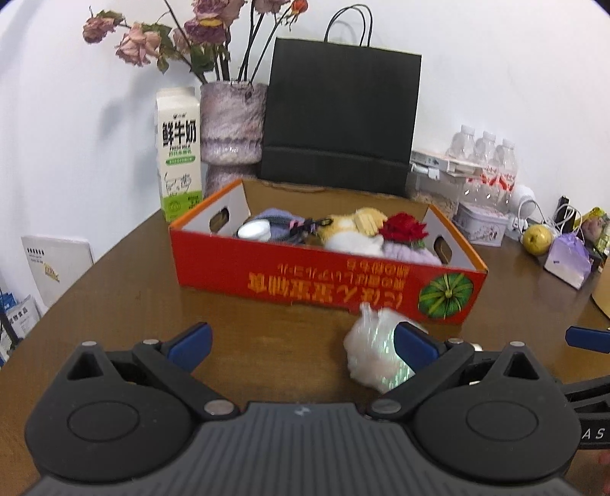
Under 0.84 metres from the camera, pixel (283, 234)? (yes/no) yes
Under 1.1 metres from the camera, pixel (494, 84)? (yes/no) yes
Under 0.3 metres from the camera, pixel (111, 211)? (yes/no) no
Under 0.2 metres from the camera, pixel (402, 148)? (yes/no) no
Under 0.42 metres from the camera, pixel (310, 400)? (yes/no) yes
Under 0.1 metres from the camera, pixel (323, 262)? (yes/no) no
